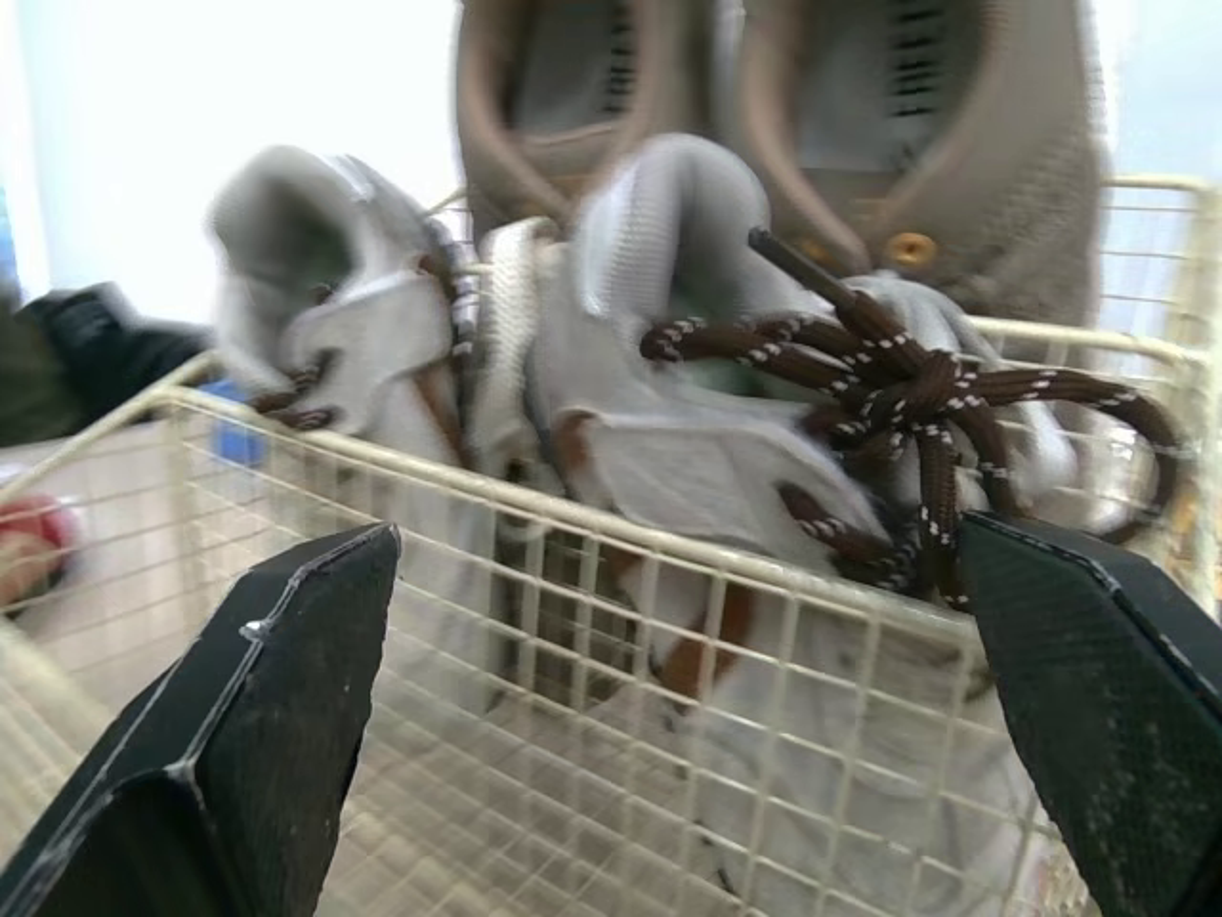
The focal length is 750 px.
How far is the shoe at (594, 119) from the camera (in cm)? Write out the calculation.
Physical size ≈ 6.9 cm
Edges: (457, 119), (705, 119)
Size in the image = 705 - 457 = 248 px
Depth = focal length · physical size / size in the image = 750 · 6.9 / 248 = 20.9 cm
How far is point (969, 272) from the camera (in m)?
0.163
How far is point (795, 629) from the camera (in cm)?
12.7
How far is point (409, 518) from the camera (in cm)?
18.4
